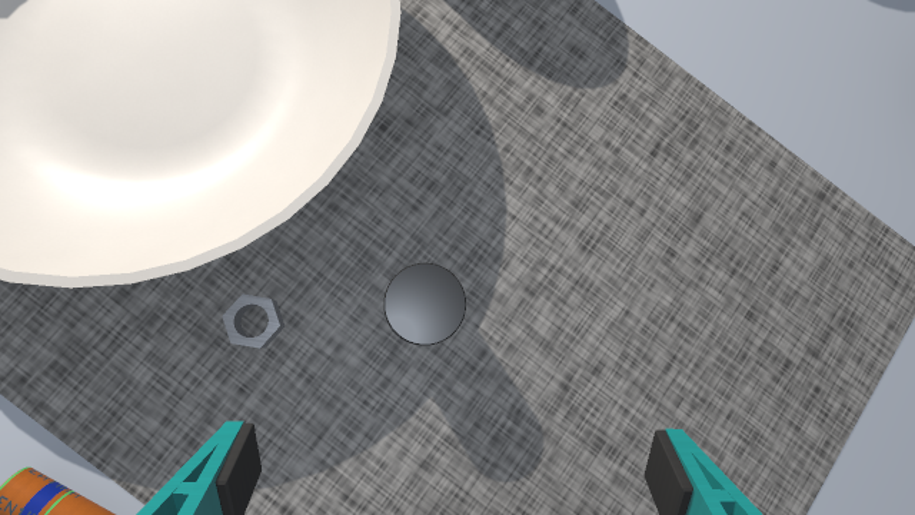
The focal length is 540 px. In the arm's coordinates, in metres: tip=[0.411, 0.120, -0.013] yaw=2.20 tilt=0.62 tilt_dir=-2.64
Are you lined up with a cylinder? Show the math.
Cylinder: pixel (425, 303)
Spot straight below the gripper: (436, 415)
Error right in the image: about -0.007 m
Error up in the image: about 0.037 m
Image right, in the arm's axes = (cos(yaw), sin(yaw)) = (cos(2.20), sin(2.20)) = (-0.589, 0.808)
Image up, in the arm's axes = (-sin(yaw), cos(yaw)) = (-0.808, -0.589)
Move = error right * image right + error up * image up = -0.007 * (-0.589, 0.808) + 0.037 * (-0.808, -0.589) = (-0.026, -0.027) m
New position = tip + move = (0.411, 0.120) + (-0.026, -0.027) = (0.385, 0.093) m
Length of the move = sqrt((-0.026)^2 + (-0.027)^2) = 0.037 m
Lined up (within 0.02 m)? 0.037 >= 0.02, so no
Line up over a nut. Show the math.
Nut: pixel (238, 312)
Spot straight below the gripper: (436, 415)
Error right in the image: about -0.066 m
Error up in the image: about 0.033 m
Image right, in the arm's axes = (cos(yaw), sin(yaw)) = (cos(2.20), sin(2.20)) = (-0.589, 0.808)
Image up, in the arm's axes = (-sin(yaw), cos(yaw)) = (-0.808, -0.589)
Move = error right * image right + error up * image up = -0.066 * (-0.589, 0.808) + 0.033 * (-0.808, -0.589) = (0.012, -0.073) m
New position = tip + move = (0.411, 0.120) + (0.012, -0.073) = (0.423, 0.047) m
Length of the move = sqrt(0.012^2 + (-0.073)^2) = 0.074 m
Lined up to begin with (within 0.02 m)? 0.074 >= 0.02, so no
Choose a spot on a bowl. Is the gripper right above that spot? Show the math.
Bowl: pixel (173, 126)
Spot straight below the gripper: (436, 415)
Error right in the image: about -0.093 m
Error up in the image: about 0.096 m
Image right, in the arm's axes = (cos(yaw), sin(yaw)) = (cos(2.20), sin(2.20)) = (-0.589, 0.808)
Image up, in the arm's axes = (-sin(yaw), cos(yaw)) = (-0.808, -0.589)
Move = error right * image right + error up * image up = -0.093 * (-0.589, 0.808) + 0.096 * (-0.808, -0.589) = (-0.023, -0.132) m
New position = tip + move = (0.411, 0.120) + (-0.023, -0.132) = (0.388, -0.012) m
Length of the move = sqrt((-0.023)^2 + (-0.132)^2) = 0.134 m
Lined up (within 0.02 m)? 0.134 >= 0.02, so no
